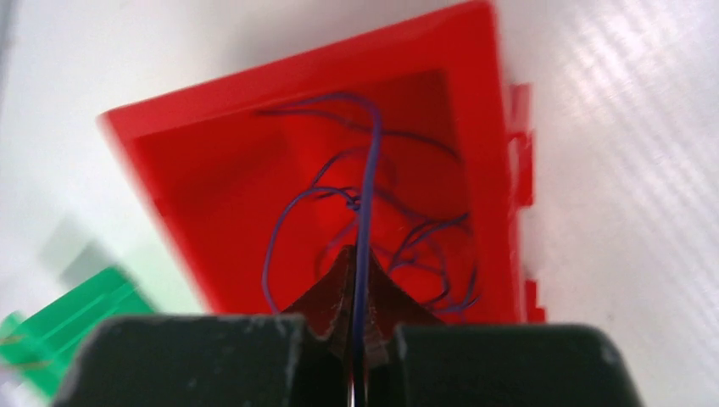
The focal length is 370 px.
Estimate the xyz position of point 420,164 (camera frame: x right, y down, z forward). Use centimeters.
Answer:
(2.6, -1.9, 16.1)

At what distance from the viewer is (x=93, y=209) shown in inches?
11.61

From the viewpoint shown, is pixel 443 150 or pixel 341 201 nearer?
pixel 443 150

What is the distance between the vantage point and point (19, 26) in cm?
22.6

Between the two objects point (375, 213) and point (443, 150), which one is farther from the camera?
point (375, 213)

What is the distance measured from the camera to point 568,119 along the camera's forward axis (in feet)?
0.440

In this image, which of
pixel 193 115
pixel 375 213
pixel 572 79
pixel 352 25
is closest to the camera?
pixel 193 115

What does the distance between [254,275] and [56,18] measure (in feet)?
0.650

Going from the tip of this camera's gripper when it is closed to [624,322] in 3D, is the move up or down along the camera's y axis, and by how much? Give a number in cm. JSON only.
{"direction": "down", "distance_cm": 3.5}

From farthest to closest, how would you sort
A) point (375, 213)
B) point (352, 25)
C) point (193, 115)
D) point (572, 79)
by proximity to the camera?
point (375, 213) → point (352, 25) → point (572, 79) → point (193, 115)

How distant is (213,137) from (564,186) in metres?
0.140

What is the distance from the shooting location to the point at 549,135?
13.9 centimetres

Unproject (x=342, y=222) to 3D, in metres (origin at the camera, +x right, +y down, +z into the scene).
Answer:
(-0.009, 0.008, 0.192)

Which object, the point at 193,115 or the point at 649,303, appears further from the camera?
the point at 649,303

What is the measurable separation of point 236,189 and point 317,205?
0.165 ft

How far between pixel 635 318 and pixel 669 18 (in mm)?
122

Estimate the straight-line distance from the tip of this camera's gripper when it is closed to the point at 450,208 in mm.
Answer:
49

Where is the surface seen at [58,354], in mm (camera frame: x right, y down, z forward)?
(-226, 110, 271)

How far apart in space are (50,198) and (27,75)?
0.115m

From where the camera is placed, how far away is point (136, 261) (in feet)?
1.011

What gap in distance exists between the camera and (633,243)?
0.146 m

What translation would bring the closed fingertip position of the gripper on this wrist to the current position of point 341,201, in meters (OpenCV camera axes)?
(-0.008, -0.021, 0.037)

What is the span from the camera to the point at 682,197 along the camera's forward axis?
0.132m

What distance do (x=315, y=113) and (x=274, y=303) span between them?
89mm

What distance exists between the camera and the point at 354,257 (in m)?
0.125

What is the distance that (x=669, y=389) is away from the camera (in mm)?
171

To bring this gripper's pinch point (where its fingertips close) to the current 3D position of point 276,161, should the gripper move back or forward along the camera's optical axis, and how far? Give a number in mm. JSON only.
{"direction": "forward", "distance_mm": 23}
